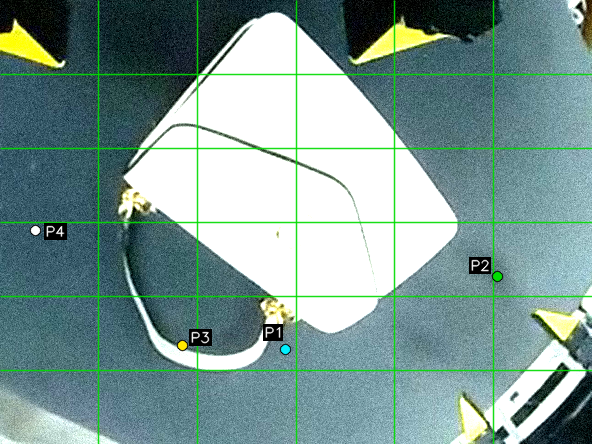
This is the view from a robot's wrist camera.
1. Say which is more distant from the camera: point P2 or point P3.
point P2
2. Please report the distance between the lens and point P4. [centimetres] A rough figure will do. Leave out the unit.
24
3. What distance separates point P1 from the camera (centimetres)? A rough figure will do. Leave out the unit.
35
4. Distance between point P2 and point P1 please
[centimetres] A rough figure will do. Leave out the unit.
26
